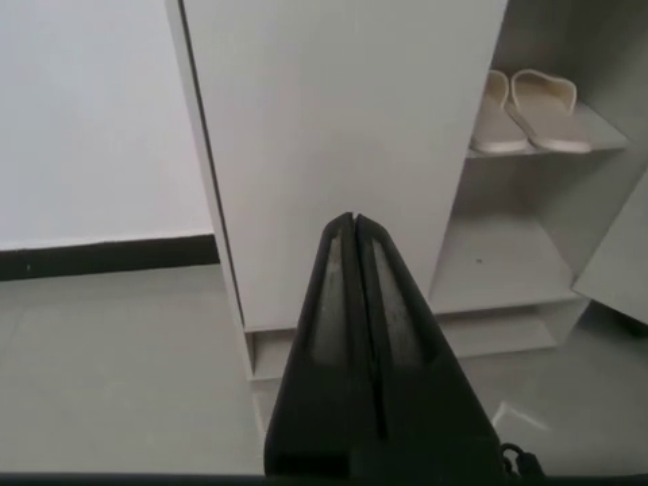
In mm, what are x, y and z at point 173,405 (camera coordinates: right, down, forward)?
(-238, 257, 692)

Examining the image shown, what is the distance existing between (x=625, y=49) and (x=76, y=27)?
0.710 m

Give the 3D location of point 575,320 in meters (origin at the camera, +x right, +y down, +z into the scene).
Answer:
(0.400, 0.124, 0.703)

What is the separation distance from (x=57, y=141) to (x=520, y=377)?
839mm

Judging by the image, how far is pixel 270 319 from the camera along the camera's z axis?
57.5 centimetres

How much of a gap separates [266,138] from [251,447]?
475mm

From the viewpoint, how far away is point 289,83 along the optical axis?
36.2 cm

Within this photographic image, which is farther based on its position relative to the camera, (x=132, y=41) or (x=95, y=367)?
(x=95, y=367)

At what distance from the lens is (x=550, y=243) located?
2.447ft

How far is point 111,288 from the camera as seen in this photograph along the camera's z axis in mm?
841

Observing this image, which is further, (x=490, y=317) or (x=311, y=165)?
(x=490, y=317)

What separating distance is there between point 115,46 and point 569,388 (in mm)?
864

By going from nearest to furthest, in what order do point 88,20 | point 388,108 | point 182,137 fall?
1. point 388,108
2. point 88,20
3. point 182,137

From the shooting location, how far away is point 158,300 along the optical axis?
823 millimetres

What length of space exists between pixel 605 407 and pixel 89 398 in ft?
2.712

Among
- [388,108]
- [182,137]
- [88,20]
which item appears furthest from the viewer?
[182,137]

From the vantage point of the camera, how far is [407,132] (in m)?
0.417

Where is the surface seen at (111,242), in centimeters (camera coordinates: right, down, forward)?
(-39.9, -0.1, 82.4)

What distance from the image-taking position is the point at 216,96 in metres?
0.356

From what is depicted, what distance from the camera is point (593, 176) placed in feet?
2.091

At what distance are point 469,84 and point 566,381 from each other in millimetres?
576

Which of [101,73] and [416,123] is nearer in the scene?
[416,123]

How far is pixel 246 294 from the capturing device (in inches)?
20.89
